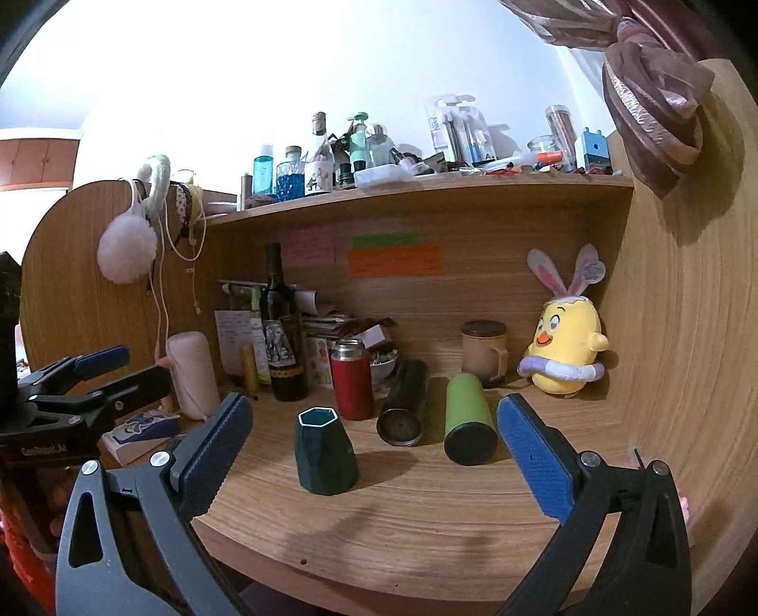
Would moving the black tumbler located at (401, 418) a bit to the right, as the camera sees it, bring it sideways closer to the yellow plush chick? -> yes
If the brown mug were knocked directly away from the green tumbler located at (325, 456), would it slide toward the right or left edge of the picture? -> right
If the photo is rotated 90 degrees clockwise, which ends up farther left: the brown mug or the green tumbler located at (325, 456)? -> the green tumbler
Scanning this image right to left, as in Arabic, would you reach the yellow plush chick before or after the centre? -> before
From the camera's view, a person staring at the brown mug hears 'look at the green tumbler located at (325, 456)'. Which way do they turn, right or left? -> left
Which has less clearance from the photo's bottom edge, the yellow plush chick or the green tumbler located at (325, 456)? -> the green tumbler
